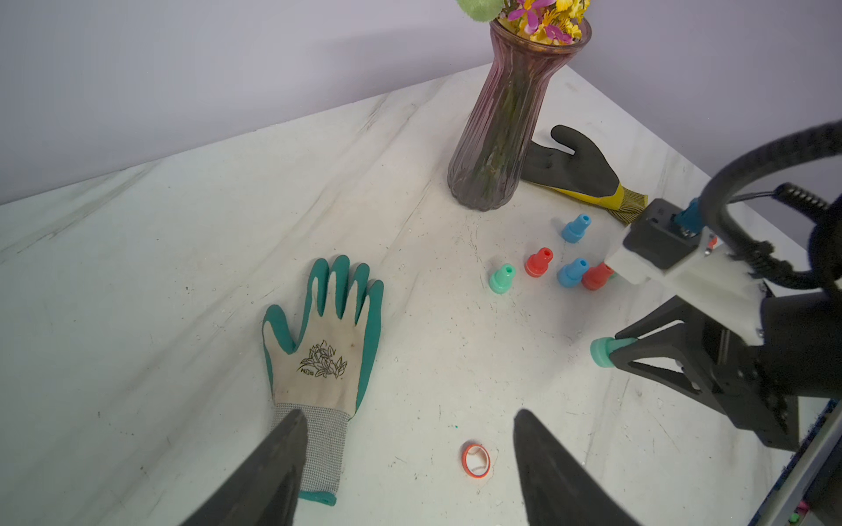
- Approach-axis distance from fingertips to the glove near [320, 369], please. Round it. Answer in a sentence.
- The remaining forward travel before the fingers are even with the glove near [320, 369] is 16 cm.
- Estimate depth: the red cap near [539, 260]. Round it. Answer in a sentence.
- The z-distance from the camera to the red cap near [539, 260] is 37 cm.
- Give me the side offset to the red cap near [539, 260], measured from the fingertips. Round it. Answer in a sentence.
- Measured sideways from the fingers, the position of the red cap near [539, 260] is 16 cm to the right.
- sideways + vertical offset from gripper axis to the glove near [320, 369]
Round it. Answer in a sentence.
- The in-plane displacement from the gripper axis to the glove near [320, 369] amounts to 10 cm to the left and 15 cm down.
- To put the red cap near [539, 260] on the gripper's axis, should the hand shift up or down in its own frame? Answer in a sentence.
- To aim directly at the red cap near [539, 260], the end effector must shift, in its own frame, down.
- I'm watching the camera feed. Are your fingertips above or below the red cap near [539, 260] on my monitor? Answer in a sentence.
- In the image, the fingertips are below the red cap near [539, 260].
